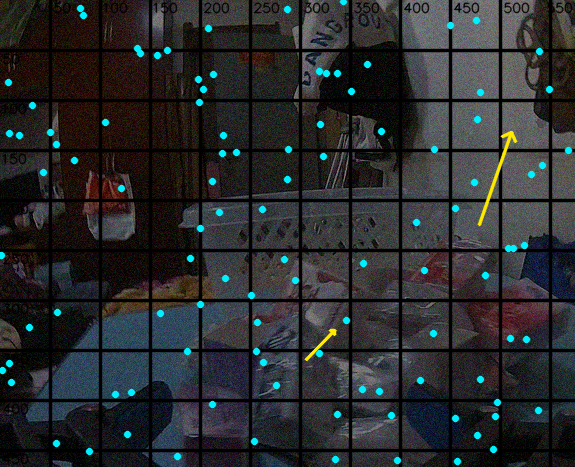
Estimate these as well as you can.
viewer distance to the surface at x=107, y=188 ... 2240 millimeters
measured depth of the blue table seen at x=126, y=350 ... 341 millimeters
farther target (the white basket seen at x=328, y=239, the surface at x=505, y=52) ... the surface at x=505, y=52
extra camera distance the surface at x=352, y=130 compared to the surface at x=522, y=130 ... 1123 millimeters
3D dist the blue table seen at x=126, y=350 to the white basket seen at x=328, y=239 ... 227 millimeters
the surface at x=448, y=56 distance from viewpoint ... 1125 millimeters
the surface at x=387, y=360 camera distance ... 215 millimeters
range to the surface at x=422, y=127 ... 1366 millimeters
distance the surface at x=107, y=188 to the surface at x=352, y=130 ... 1535 millimeters
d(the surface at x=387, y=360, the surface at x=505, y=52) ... 1033 millimeters
